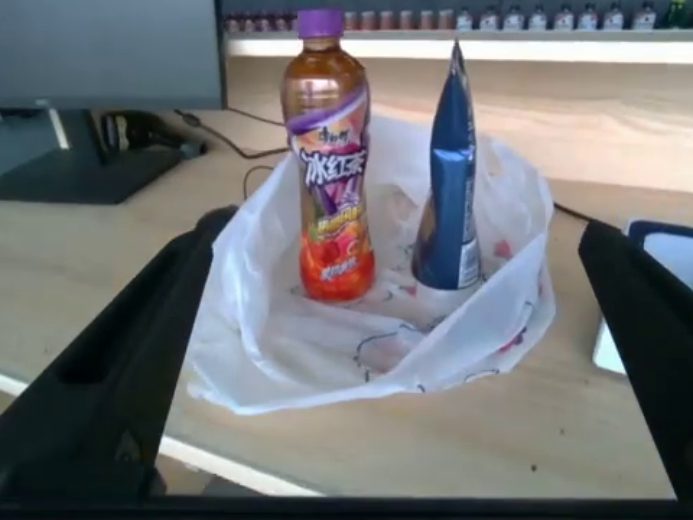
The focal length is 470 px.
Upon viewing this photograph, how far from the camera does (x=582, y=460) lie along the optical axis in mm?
267

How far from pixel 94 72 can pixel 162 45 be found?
0.352 ft

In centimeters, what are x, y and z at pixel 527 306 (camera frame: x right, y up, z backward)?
(13.3, -3.5, -34.7)

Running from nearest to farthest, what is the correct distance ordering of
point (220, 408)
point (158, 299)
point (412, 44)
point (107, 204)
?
point (158, 299) < point (220, 408) < point (412, 44) < point (107, 204)

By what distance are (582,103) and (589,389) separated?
39.4 centimetres

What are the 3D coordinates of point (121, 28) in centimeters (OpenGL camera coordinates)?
(-27.0, 27.9, -58.6)

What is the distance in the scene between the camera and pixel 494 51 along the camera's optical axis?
479 mm

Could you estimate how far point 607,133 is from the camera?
0.570 metres

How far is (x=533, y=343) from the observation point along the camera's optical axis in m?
0.332

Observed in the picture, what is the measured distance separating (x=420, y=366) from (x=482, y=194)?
9.34 inches

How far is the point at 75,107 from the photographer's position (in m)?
0.646

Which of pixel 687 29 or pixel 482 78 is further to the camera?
pixel 482 78

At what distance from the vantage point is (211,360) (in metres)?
0.310

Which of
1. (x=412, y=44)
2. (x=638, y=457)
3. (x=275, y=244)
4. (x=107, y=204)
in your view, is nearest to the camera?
(x=638, y=457)

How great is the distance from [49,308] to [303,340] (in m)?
0.251

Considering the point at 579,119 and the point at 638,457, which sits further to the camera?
the point at 579,119

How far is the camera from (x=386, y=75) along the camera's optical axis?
2.096 feet

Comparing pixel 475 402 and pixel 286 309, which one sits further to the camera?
pixel 286 309

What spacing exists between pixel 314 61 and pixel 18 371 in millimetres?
318

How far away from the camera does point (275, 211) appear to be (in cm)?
39.5

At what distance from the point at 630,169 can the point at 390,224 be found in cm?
32.6

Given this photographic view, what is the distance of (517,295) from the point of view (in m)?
0.349

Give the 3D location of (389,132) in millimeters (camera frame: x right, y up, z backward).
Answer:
(44, 130, -491)
